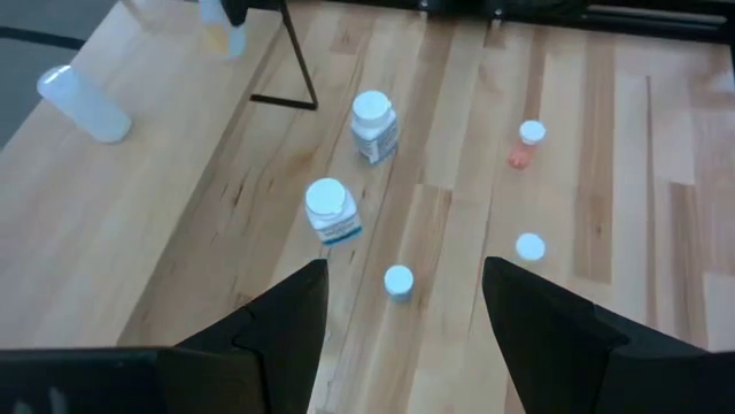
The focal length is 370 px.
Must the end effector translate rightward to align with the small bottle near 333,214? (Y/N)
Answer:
N.
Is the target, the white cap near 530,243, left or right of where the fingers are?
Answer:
Right.
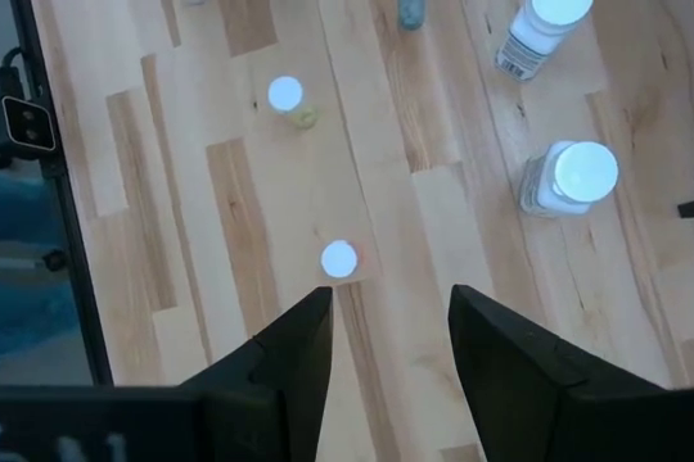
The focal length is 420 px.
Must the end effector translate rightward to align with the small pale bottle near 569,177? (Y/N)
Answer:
Y.
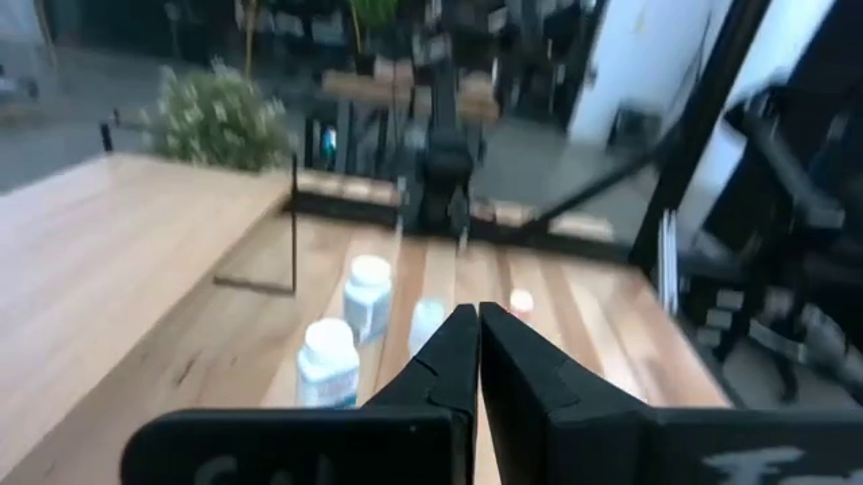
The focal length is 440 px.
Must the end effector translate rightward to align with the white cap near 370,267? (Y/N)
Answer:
N.
